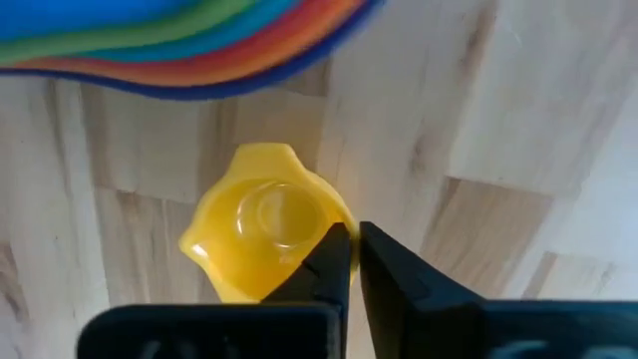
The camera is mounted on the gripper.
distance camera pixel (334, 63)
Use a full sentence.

As far as I can tell, pixel (334, 63) is 10.1 centimetres from the camera.

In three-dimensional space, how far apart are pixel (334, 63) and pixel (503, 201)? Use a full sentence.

distance from pixel (334, 63) to pixel (503, 201) is roughly 7.5 centimetres

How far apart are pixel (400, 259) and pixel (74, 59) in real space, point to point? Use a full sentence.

Going straight from pixel (400, 259) to pixel (74, 59) covers 12.2 centimetres.

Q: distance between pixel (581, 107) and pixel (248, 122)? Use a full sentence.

Taking depth into account, pixel (581, 107) and pixel (248, 122) are 10.6 centimetres apart.

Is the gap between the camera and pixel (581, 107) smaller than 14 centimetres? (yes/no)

yes

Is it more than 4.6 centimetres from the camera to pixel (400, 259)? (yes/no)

yes

